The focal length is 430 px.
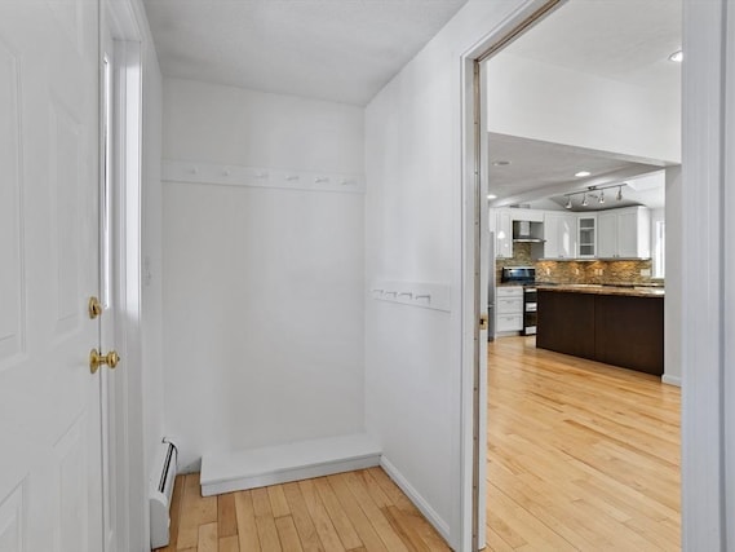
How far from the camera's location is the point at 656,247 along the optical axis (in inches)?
301

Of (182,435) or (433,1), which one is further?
(182,435)

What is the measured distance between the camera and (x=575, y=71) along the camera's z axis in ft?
9.69

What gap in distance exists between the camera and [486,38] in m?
1.65

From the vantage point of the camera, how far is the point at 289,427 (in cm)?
279

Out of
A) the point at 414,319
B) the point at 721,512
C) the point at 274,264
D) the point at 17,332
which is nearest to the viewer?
the point at 17,332

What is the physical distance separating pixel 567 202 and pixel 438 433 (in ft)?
24.7

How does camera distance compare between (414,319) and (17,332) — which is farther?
(414,319)

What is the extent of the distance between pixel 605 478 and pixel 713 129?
2.26m

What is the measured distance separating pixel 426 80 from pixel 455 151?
495 mm

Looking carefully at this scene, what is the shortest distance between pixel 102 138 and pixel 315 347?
189 cm

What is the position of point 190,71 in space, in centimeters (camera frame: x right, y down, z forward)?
(-101, -116, 242)

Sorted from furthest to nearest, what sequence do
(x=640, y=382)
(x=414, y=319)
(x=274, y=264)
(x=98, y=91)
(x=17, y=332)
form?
1. (x=640, y=382)
2. (x=274, y=264)
3. (x=414, y=319)
4. (x=98, y=91)
5. (x=17, y=332)

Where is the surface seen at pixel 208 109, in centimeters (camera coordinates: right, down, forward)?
(-96, -101, 257)

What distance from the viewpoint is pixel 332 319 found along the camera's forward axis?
9.46 ft

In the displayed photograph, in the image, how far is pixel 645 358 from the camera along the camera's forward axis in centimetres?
481

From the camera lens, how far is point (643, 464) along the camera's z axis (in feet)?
8.65

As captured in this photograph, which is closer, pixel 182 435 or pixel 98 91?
pixel 98 91

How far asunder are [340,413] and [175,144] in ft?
6.55

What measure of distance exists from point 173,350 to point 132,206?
1.11 metres

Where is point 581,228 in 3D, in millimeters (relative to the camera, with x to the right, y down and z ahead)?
(4268, -951, 8476)

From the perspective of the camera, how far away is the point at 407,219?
2.34 meters

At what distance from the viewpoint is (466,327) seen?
185cm
